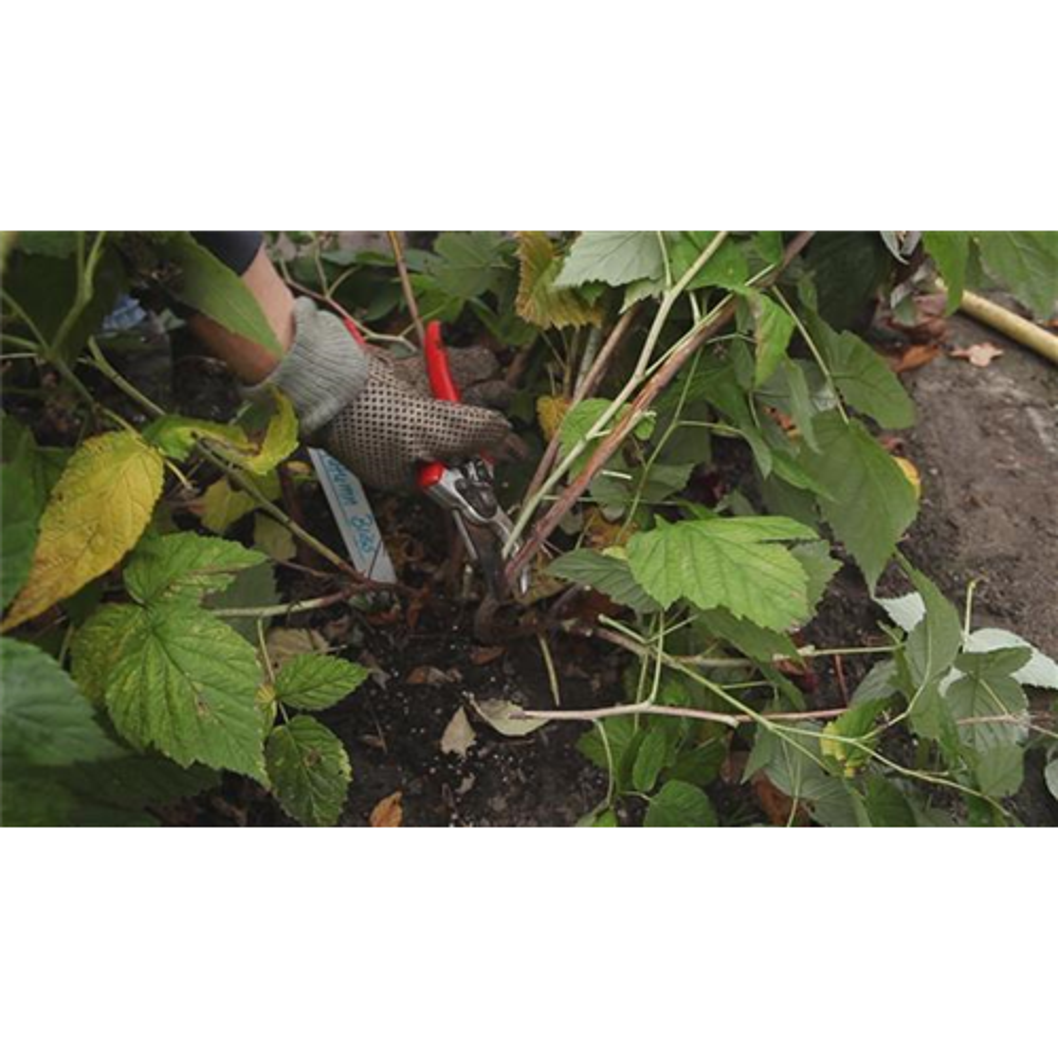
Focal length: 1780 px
point-to-point distance the pruning shears at pixel (464, 481)–the spot at pixel (443, 720): 0.18 metres.
point-to-point distance the red shear handle at pixel (439, 390)–the gray work glove at pixel (375, 405): 0.08 metres.
point-to-point distance the thin twig at pixel (637, 417)–the green leaf at pixel (726, 568): 0.14 metres.
point-to-point distance the spot at pixel (13, 794)–the spot at pixel (1050, 422): 0.80 metres.
